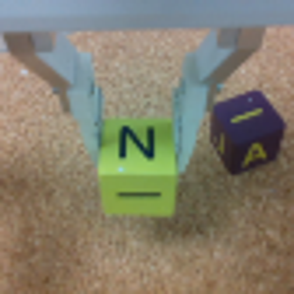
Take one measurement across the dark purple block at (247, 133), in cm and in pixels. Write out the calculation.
True size ≈ 4.3 cm
Endpoints: (234, 100), (259, 162)
Size in pixels = √((259 − 234)² + (162 − 100)²) = 67 px
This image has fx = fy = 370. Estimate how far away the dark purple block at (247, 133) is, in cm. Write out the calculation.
Depth = focal length × true size / size in pixels = 370 × 4.3 / 67 = 23.7 cm
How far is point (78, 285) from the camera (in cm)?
21.4
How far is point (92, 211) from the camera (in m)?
0.24
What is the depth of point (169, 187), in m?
0.18
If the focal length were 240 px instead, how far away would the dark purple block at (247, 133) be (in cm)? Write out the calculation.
Depth = focal length × true size / size in pixels = 240 × 4.3 / 67 = 15.4 cm
